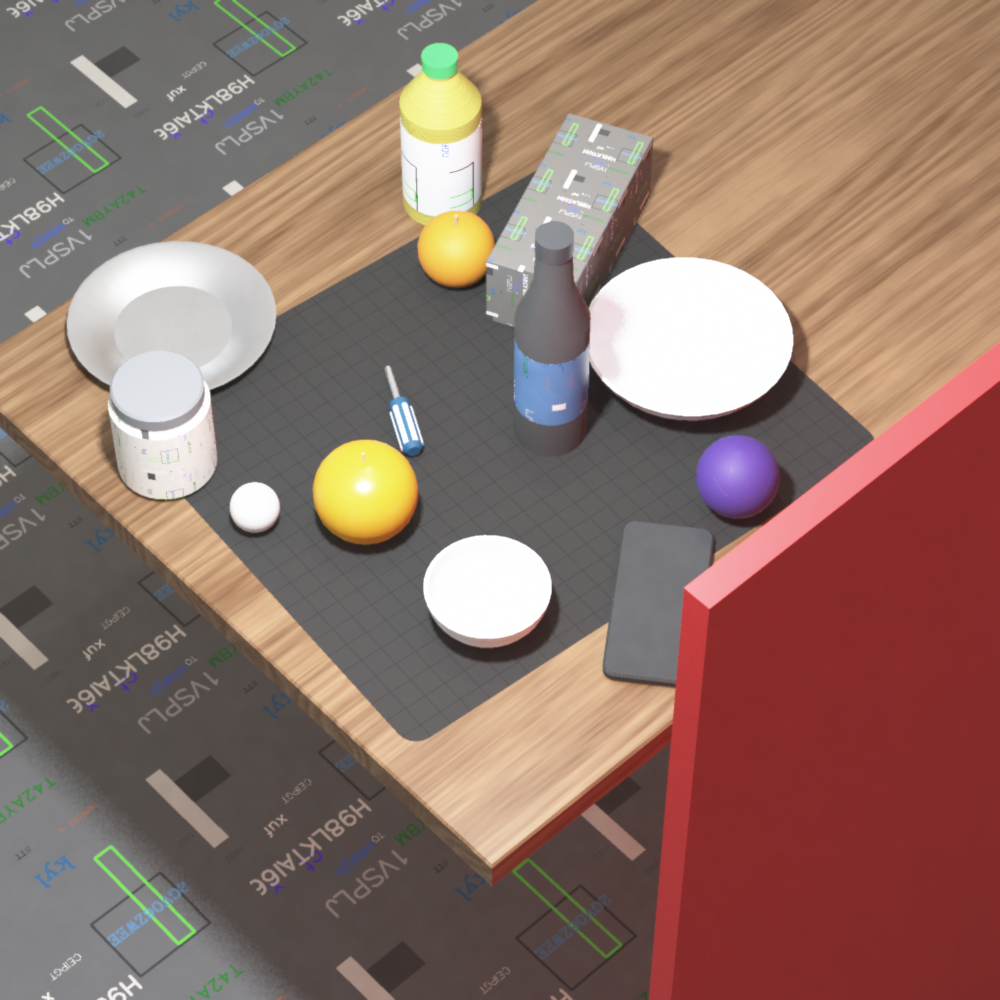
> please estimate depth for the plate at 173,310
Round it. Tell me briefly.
About 2.5 m.
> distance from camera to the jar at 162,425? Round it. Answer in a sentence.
I'd estimate 2.3 m.
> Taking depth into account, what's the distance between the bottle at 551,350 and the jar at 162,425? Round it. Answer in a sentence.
I get 0.3 m.
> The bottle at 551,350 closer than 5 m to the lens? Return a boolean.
True
